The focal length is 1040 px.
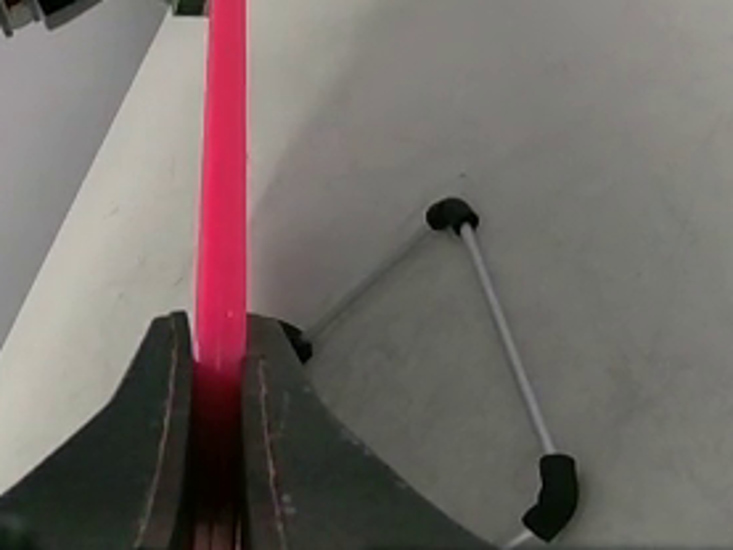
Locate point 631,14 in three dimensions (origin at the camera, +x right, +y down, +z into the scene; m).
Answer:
(0.099, -0.099, 0.403)

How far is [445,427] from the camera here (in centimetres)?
37.4

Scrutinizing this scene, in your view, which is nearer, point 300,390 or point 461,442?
point 300,390

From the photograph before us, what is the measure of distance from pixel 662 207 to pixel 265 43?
1.248 ft

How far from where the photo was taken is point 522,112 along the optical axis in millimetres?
425

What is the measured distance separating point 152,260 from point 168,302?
2.27 inches

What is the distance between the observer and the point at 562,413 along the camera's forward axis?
0.339 m

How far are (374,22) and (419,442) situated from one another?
27.0 cm

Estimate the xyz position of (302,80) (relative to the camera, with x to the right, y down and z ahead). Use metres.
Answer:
(-0.038, -0.113, 0.598)

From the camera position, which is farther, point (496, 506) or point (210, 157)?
point (496, 506)

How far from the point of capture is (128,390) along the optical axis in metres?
0.111

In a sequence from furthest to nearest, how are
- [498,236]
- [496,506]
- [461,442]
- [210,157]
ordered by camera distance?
[498,236], [461,442], [496,506], [210,157]

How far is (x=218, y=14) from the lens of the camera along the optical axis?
0.167m

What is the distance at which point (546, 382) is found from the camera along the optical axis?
1.145ft

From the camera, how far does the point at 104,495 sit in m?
0.083

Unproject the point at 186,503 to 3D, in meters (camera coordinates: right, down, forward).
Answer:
(-0.016, 0.020, 0.088)

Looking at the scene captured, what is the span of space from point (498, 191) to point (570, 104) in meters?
0.043

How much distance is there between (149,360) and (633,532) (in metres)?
0.214

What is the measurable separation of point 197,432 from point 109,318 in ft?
1.844

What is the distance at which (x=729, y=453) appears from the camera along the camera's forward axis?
29.1cm

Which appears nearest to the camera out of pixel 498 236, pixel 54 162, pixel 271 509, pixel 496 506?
pixel 271 509

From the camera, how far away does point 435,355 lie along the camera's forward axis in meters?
0.396
